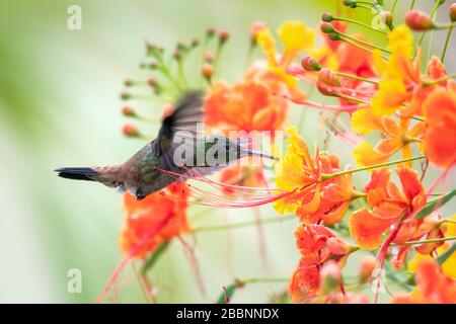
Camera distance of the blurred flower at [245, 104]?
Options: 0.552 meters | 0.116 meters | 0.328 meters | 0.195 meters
0.552 meters
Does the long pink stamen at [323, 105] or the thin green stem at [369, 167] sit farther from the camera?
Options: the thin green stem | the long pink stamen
the long pink stamen
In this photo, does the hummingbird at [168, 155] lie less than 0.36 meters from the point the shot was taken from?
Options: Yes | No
No
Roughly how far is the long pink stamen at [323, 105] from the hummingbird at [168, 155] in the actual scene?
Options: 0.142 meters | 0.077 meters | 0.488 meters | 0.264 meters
0.077 meters
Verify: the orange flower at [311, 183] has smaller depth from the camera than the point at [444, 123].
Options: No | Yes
No
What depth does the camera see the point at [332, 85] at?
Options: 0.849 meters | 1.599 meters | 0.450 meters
0.450 meters
